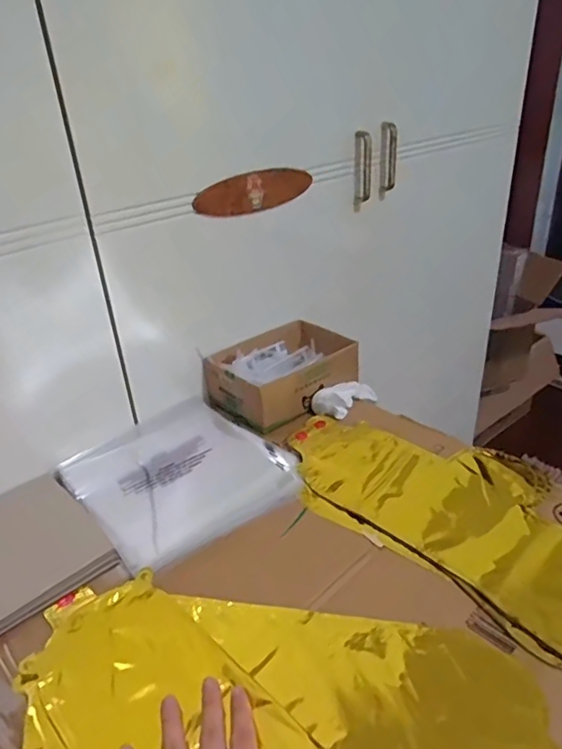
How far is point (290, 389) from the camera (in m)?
0.727
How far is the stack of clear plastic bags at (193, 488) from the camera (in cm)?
61.9
